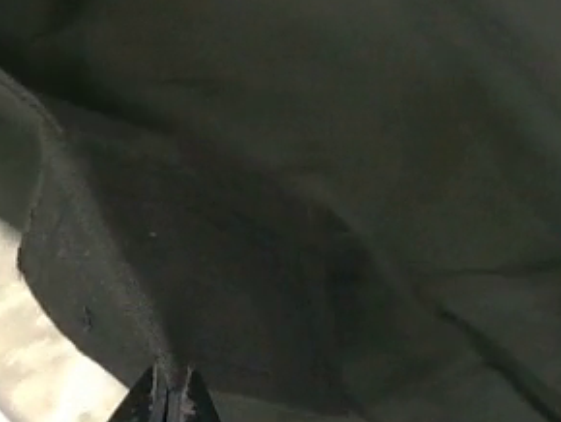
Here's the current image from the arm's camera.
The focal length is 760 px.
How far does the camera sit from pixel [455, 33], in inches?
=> 10.2 in.
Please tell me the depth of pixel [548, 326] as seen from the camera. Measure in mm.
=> 267 mm.
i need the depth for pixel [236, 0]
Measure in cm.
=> 27.7 cm.
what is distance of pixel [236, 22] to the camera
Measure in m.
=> 0.278 m.
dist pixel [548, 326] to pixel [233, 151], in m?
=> 0.126 m.
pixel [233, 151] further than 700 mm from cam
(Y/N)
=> N.
